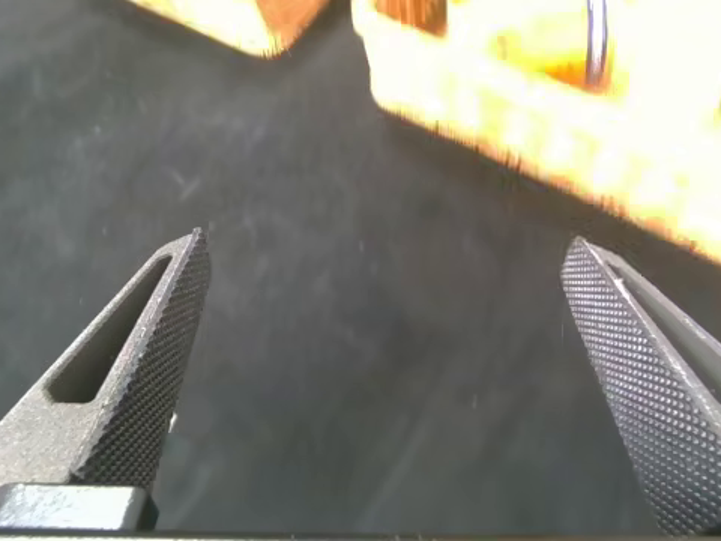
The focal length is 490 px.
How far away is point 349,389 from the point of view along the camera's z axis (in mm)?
285

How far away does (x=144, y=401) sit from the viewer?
9.3 cm

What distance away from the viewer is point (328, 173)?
13.69 inches

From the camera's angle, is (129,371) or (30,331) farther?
(30,331)

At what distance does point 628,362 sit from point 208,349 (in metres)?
0.264

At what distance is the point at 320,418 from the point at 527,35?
24.8 centimetres

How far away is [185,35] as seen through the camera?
0.441 m

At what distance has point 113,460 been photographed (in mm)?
81

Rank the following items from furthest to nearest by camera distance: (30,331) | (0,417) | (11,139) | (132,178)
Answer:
(11,139)
(132,178)
(30,331)
(0,417)

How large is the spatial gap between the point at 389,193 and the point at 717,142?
19.9 cm

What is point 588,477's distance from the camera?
0.784ft

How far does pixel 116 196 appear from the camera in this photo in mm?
386

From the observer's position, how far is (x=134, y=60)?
44.4 centimetres

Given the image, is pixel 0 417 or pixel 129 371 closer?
pixel 129 371

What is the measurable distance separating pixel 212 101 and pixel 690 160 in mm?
338

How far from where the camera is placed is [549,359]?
10.42 inches

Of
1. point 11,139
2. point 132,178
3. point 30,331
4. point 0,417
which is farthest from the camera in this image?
point 11,139

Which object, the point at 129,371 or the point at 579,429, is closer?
the point at 129,371

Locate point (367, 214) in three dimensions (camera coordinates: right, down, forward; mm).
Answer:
(4, -38, 328)

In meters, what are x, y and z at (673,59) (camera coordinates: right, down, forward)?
(0.197, -0.133, 0.309)

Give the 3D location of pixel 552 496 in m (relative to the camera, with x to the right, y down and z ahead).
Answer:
(0.094, 0.111, 0.239)

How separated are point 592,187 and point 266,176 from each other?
8.58 inches

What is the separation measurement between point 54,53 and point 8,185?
0.499 feet
